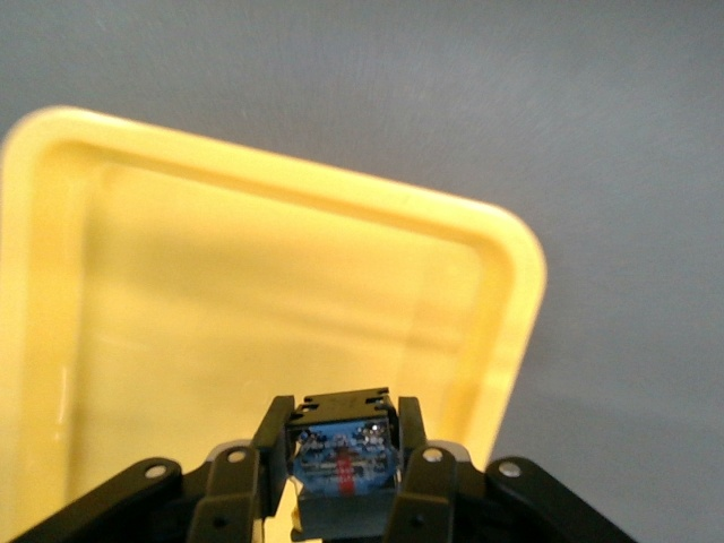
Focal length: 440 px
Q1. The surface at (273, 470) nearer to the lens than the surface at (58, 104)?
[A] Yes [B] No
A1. [A] Yes

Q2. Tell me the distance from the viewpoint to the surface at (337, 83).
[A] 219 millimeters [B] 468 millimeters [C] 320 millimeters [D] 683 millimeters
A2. [A] 219 millimeters

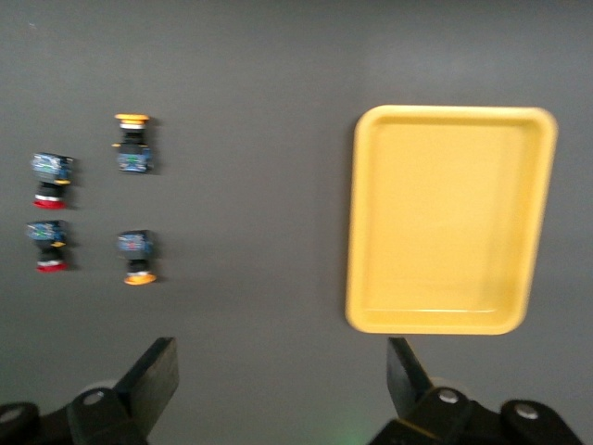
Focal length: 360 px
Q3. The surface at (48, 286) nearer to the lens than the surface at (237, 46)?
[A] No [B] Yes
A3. [A] No

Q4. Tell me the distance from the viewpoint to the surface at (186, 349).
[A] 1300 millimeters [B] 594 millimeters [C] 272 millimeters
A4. [B] 594 millimeters

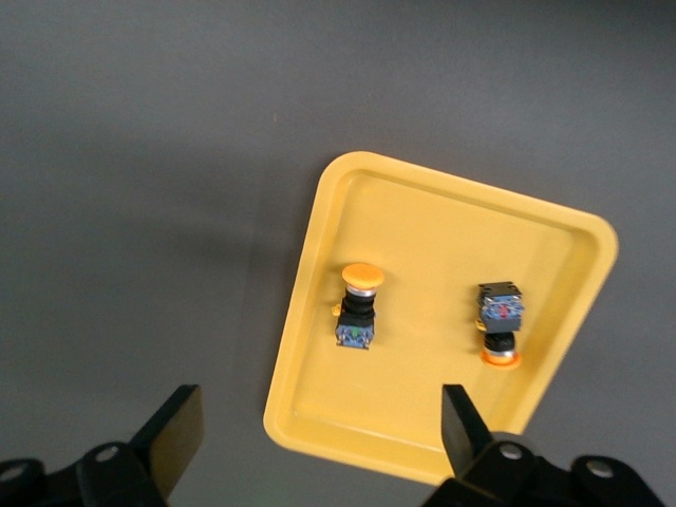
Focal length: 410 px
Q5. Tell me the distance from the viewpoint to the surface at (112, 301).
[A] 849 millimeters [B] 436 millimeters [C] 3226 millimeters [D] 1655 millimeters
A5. [B] 436 millimeters

